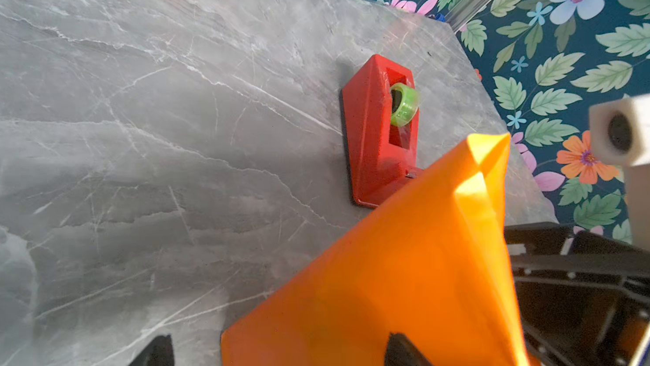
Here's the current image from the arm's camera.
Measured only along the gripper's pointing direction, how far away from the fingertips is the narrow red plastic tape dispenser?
23.7cm
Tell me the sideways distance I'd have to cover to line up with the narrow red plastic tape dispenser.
Right by 9.2cm
